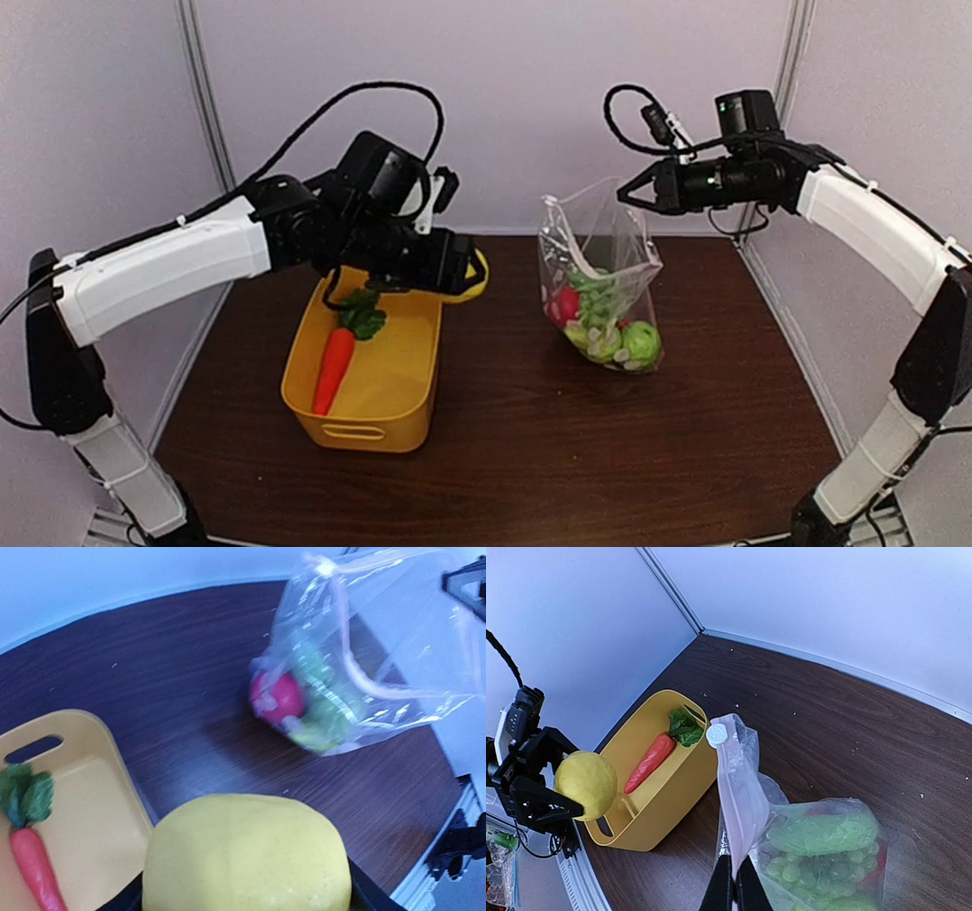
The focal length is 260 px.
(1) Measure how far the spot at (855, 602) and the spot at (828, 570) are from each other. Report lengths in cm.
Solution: 7 cm
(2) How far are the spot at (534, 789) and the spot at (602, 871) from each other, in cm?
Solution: 40 cm
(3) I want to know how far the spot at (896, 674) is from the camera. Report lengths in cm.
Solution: 42 cm
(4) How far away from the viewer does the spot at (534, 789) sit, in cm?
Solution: 20 cm
